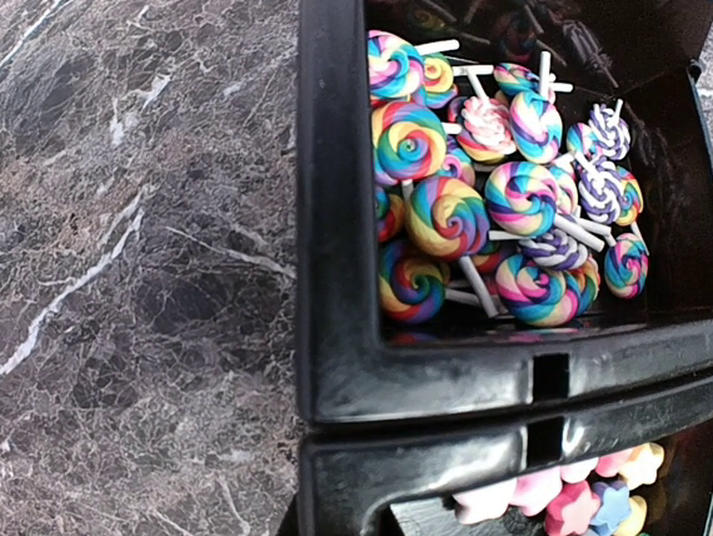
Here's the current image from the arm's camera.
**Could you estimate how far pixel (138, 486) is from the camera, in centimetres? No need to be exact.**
17 centimetres

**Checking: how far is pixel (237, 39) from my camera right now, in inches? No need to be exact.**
7 inches

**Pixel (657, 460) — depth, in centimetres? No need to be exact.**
13 centimetres

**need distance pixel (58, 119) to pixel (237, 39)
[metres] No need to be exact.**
0.11 metres

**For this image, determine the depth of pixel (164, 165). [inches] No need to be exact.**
7 inches

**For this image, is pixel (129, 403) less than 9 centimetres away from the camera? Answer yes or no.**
no

